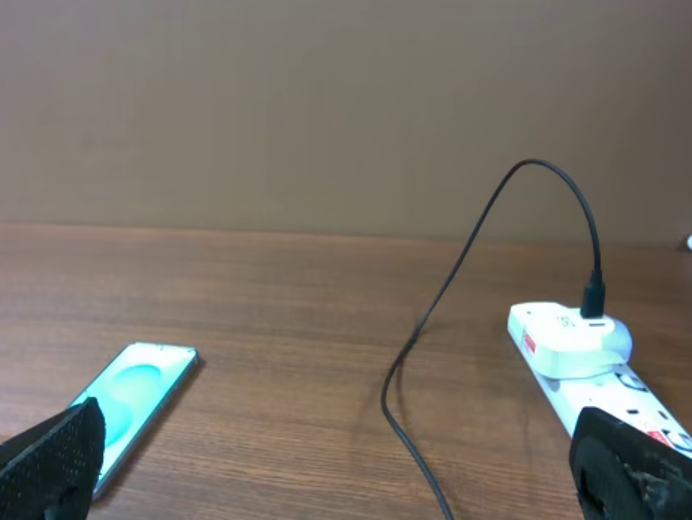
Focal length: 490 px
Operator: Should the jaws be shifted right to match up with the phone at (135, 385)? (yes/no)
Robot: no
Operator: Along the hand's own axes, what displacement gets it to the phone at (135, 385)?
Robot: 158 mm to the left, 180 mm down and 224 mm forward
